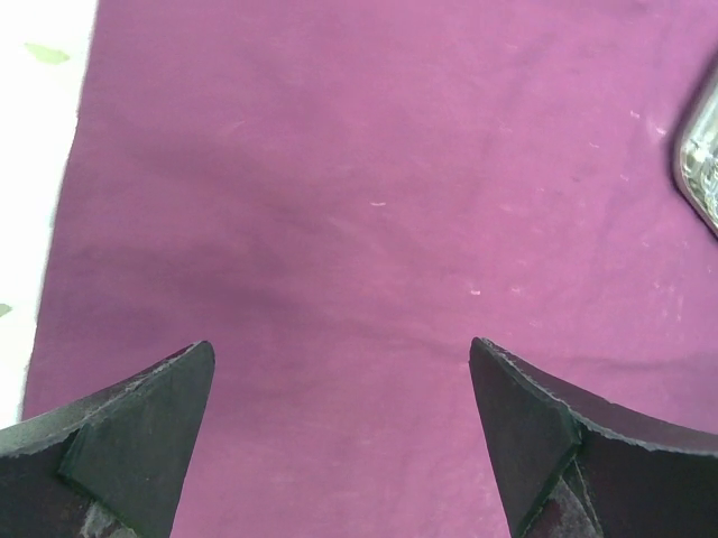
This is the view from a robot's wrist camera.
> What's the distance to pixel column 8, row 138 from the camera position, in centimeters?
I'd say 16.9 centimeters.
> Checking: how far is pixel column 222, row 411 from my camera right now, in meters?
About 0.216 meters from the camera.
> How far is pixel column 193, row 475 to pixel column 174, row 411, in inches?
Straight line: 4.8 inches.
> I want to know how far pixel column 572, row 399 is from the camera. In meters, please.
Around 0.091 meters.
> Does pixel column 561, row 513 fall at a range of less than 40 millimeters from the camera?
No.
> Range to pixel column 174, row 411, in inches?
4.6 inches, roughly.
